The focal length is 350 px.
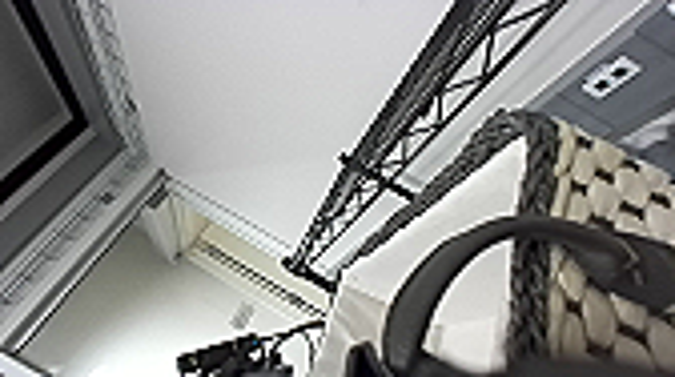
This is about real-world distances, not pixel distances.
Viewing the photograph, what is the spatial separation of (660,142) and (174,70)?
1094 mm

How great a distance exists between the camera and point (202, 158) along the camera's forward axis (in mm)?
1339

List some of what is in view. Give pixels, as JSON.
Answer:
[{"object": "wire tier", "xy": [423, 130]}]

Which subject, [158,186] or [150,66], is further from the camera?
[158,186]

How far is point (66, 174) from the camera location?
1.432 metres

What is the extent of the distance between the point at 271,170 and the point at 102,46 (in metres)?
0.618

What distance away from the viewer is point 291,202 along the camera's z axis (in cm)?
130.0

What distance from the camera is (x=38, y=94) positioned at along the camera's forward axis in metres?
1.410

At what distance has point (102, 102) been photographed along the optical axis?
1.261 meters

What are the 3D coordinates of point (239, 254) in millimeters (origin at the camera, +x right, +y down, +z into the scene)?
(-682, 486, 2699)

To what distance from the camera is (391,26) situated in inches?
24.79

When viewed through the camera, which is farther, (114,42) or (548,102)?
(114,42)

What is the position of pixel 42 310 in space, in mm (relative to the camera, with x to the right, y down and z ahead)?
(-1029, 431, 1254)

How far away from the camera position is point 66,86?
1.479 meters

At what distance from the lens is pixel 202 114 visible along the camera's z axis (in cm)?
111.0

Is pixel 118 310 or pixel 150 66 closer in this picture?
pixel 150 66

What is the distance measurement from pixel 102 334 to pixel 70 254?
1.488 meters

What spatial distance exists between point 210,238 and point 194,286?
382 mm
